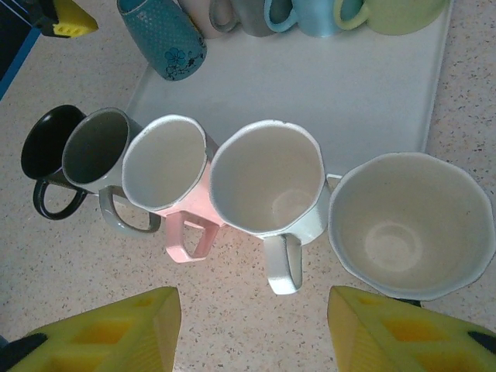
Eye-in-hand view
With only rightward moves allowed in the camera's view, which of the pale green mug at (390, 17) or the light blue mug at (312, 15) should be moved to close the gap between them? the light blue mug
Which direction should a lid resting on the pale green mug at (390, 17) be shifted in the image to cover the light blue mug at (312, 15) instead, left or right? left
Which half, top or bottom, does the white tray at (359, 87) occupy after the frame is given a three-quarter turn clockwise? top
